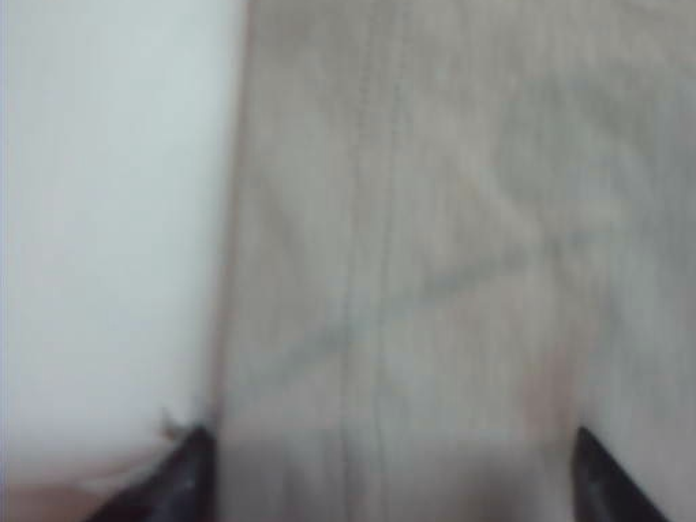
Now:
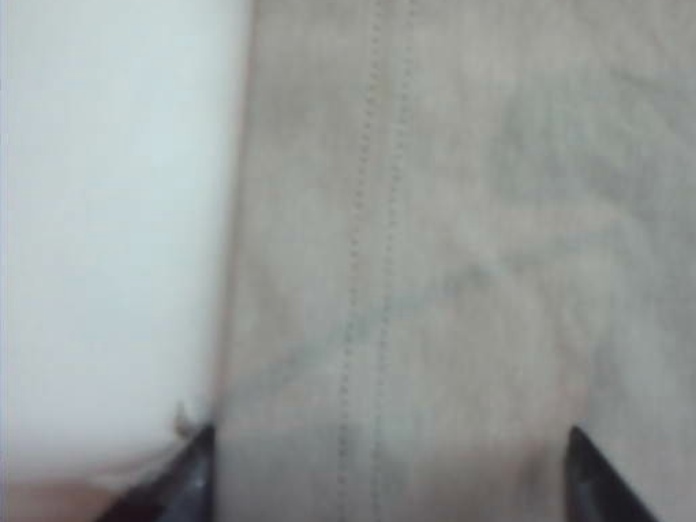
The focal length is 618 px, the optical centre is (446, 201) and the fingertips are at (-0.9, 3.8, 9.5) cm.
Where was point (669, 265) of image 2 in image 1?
[667, 201]
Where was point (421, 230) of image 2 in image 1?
[423, 157]
